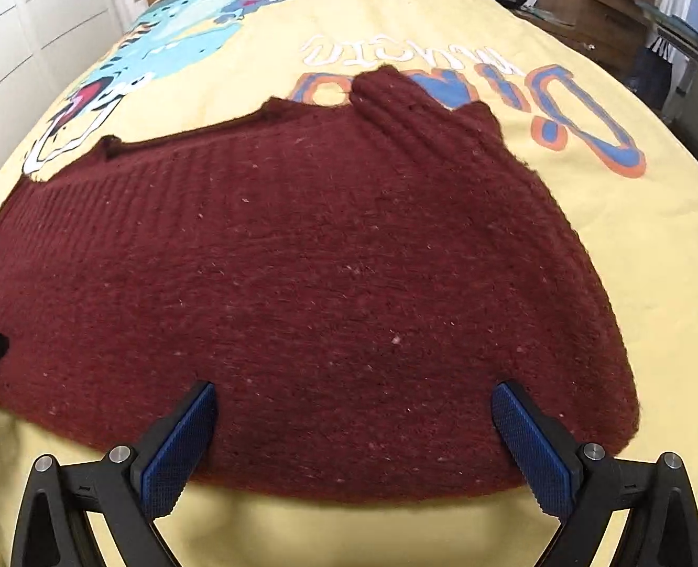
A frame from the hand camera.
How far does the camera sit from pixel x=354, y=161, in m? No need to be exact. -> Depth: 0.17 m.
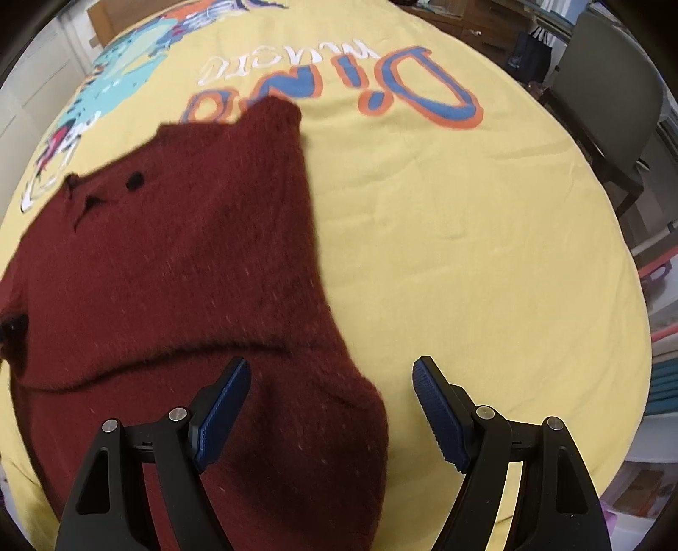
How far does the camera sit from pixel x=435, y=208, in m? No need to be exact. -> Depth: 0.18 m.
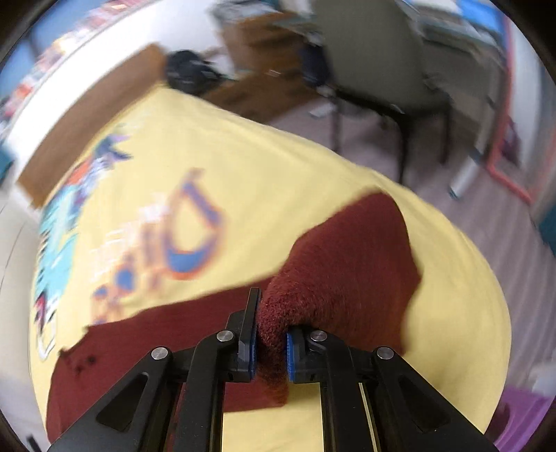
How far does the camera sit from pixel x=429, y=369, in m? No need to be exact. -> Depth: 0.15 m.
